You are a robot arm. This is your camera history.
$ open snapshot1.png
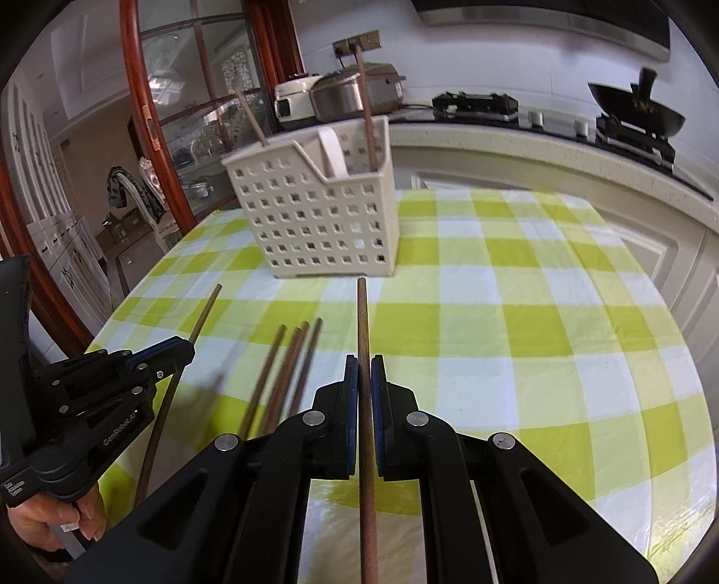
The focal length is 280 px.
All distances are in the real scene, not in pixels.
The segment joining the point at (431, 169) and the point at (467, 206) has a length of 8.5 inches.
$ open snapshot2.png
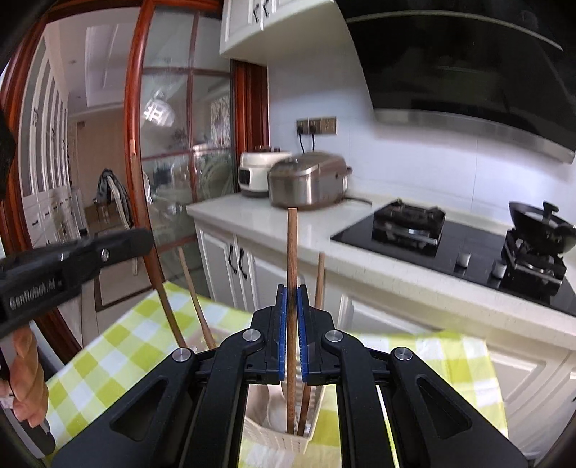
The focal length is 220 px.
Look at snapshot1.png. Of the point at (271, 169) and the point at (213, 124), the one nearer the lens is the point at (271, 169).
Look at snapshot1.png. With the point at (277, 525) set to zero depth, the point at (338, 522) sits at 3.1 inches.
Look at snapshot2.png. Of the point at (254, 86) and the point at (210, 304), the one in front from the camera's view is the point at (210, 304).
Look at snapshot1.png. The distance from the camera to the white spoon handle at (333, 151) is 9.8 inches.
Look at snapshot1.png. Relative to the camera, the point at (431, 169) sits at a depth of 21.1 inches.
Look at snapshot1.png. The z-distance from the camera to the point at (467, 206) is 14.7 inches.
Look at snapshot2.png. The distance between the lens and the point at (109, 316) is 50.6 inches.
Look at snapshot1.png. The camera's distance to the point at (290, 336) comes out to 9.4 inches.
